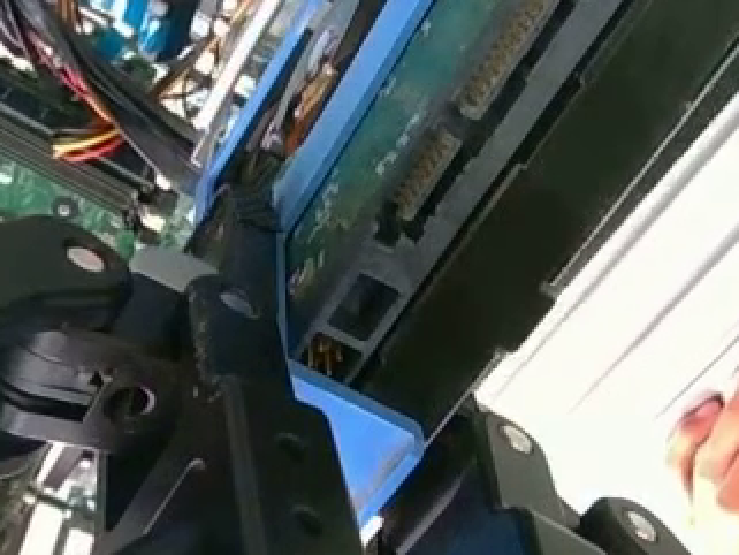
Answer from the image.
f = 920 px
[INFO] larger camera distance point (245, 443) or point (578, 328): Point (578, 328).
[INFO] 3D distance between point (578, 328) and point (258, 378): 38 centimetres.
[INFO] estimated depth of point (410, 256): 13 centimetres.
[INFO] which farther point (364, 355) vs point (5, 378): Point (364, 355).
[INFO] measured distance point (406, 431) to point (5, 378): 5 centimetres.
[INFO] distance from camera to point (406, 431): 13 centimetres.
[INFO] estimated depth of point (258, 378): 10 centimetres.
